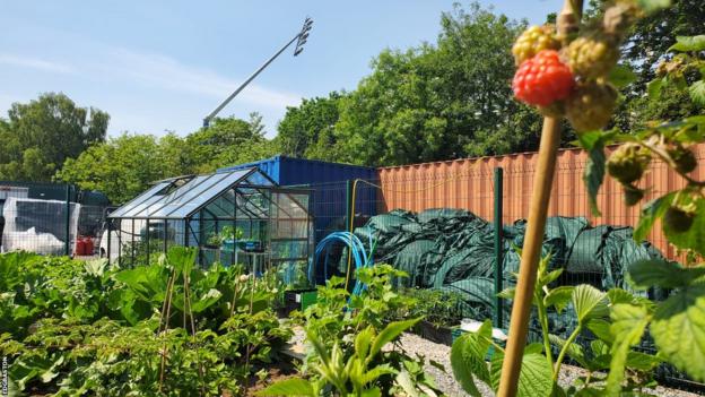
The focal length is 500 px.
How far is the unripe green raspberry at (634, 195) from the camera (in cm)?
67.0
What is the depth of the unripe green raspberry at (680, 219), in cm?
70.3
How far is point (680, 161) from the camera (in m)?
0.663
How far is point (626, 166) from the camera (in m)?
0.653
